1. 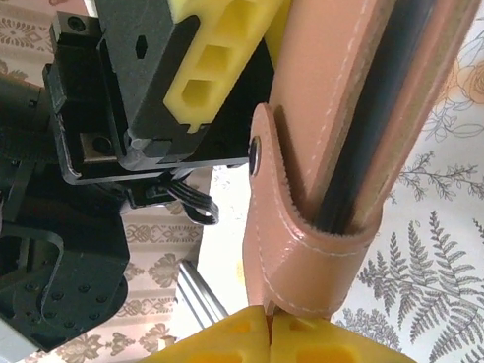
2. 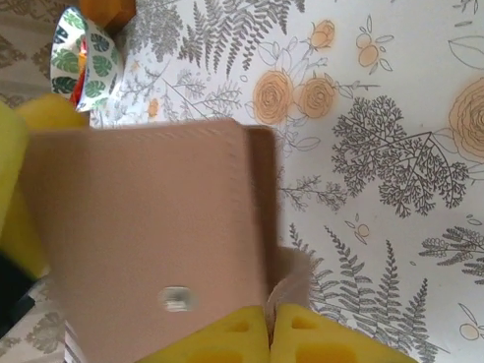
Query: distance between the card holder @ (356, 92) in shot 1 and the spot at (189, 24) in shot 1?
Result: About 4.3 cm.
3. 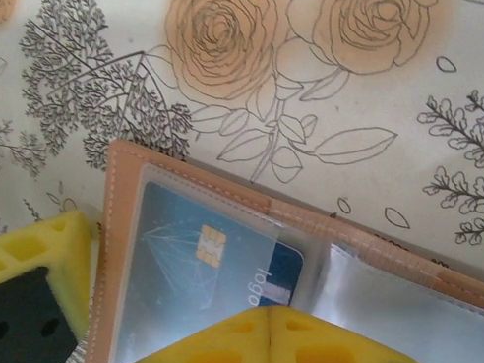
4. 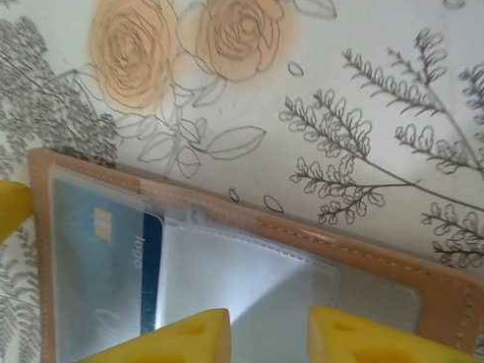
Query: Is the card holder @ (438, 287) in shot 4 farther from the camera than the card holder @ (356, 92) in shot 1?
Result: Yes.
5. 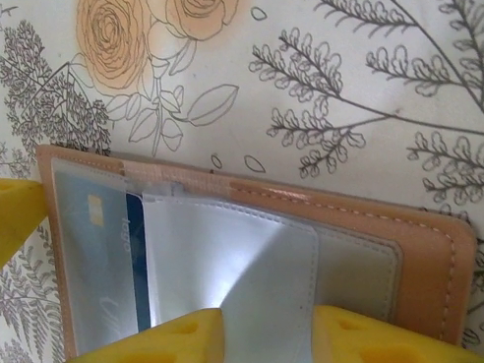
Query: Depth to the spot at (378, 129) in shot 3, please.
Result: About 9.1 cm.
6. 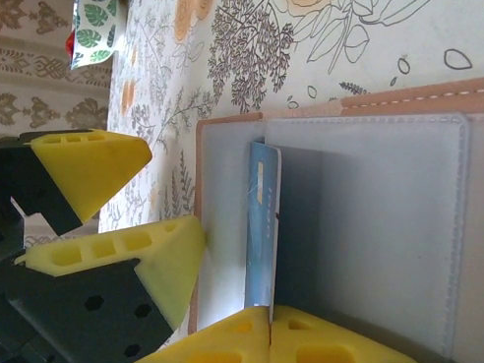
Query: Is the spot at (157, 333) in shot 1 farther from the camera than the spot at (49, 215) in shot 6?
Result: Yes.
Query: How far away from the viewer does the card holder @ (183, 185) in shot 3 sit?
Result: About 11.9 cm.
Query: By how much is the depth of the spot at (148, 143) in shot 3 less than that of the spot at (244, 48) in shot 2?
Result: 17.4 cm.
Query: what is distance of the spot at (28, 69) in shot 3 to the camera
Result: About 15.0 cm.
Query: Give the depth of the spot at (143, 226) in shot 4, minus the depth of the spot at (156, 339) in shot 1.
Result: -60.0 cm.
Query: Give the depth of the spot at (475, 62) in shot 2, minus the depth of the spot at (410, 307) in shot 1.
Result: -8.5 cm.
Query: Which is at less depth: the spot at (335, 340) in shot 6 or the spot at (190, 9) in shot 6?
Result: The spot at (335, 340) in shot 6.
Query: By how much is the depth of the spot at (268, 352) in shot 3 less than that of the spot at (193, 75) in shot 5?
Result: 3.9 cm.
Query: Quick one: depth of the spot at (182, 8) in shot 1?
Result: About 8.0 cm.
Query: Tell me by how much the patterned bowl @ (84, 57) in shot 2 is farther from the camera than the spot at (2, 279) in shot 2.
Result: About 31.2 cm.
